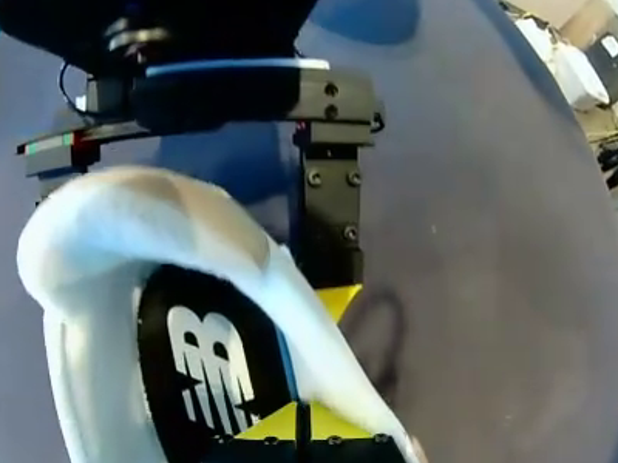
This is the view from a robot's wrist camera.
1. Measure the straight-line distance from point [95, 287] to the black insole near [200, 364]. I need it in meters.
0.052
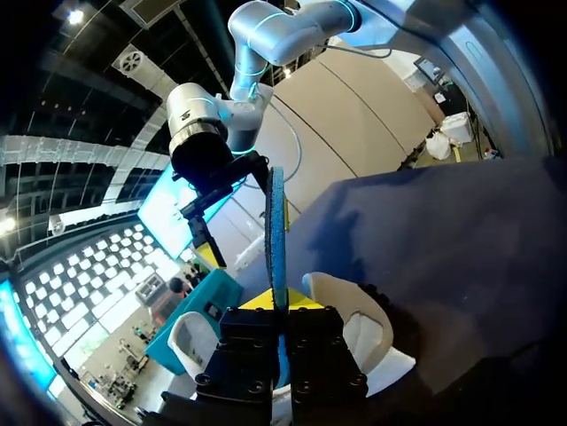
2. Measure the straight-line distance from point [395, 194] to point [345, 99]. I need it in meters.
2.158
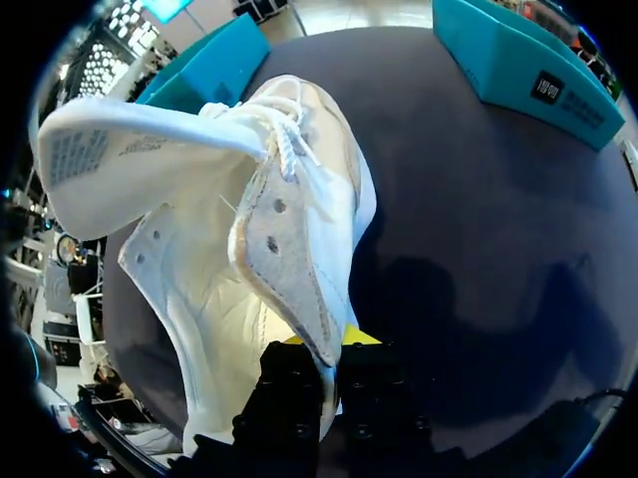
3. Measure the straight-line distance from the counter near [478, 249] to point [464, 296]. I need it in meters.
0.046
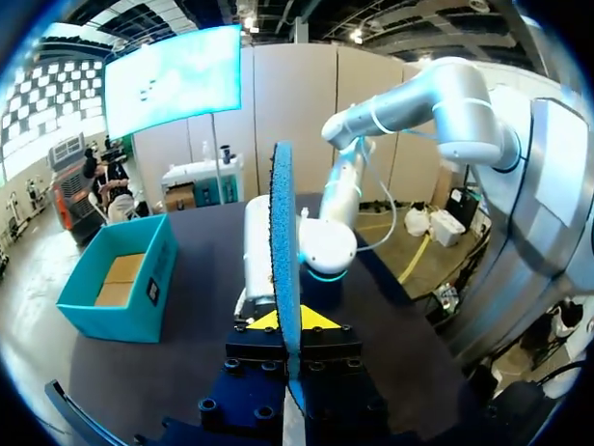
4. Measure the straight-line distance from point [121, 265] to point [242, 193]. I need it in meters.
1.368
